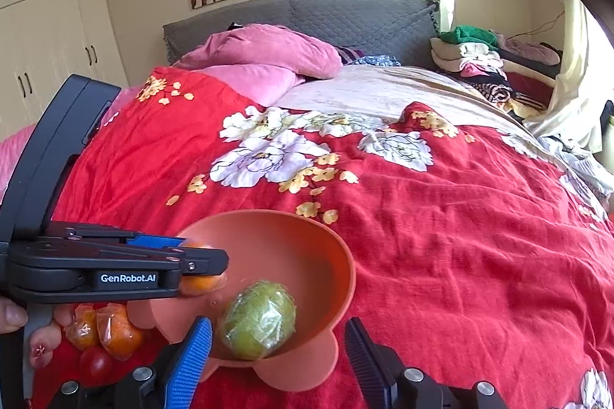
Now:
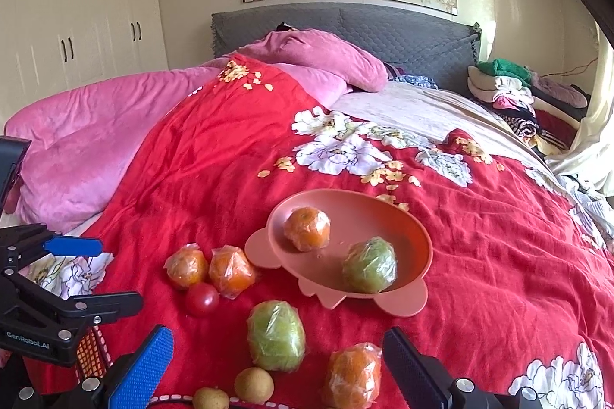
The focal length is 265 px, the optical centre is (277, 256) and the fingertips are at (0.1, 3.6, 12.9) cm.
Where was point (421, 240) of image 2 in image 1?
[343, 265]
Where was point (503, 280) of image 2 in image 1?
[475, 301]
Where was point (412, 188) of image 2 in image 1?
[344, 188]
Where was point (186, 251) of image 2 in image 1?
[79, 311]
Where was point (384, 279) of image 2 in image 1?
[263, 343]
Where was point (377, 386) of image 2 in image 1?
out of view
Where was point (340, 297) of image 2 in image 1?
[213, 366]
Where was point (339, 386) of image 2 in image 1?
out of view
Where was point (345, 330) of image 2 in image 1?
[226, 406]
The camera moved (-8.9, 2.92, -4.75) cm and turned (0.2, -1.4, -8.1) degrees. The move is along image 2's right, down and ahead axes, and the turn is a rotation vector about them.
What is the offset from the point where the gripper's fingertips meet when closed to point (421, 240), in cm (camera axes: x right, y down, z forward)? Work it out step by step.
In image 1: (343, 265)
Lens distortion: too large to triangulate
Estimated depth ≈ 22.7 cm
Right of the camera ≈ 13.8 cm
Down from the camera ≈ -1.5 cm
From the fingertips = (right, down, depth) - fingertips = (13.8, -1.5, 22.7) - (0.1, 3.6, 12.9) = (13.7, -5.1, 9.8) cm
Is that point where the fingertips would close? no
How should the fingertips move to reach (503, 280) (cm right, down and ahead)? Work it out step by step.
In image 1: (475, 301)
Lens distortion: too large to triangulate
Estimated depth ≈ 19.6 cm
Right of the camera ≈ 23.1 cm
Down from the camera ≈ 2.5 cm
From the fingertips = (right, down, depth) - fingertips = (23.1, 2.5, 19.6) - (0.1, 3.6, 12.9) = (23.0, -1.1, 6.7) cm
Is that point where the fingertips would close? no
